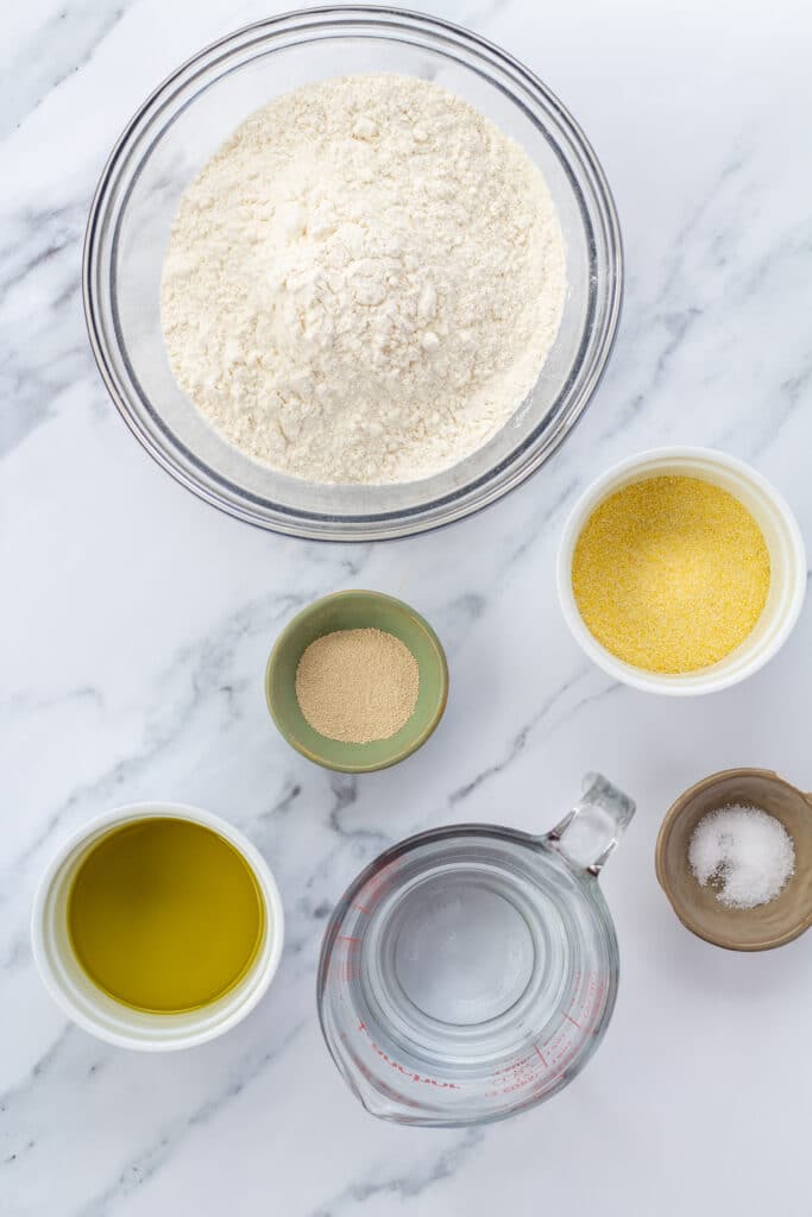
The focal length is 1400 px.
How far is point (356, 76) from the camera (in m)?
0.543
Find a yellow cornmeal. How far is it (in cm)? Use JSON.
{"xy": [669, 574], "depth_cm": 54.3}
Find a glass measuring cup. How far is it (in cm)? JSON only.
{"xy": [473, 966], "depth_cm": 55.4}
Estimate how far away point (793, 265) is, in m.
0.572
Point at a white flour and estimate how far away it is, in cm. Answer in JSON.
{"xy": [363, 281], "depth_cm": 50.2}
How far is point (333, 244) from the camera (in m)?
0.505
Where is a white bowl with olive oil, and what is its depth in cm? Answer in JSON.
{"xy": [158, 927], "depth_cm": 55.8}
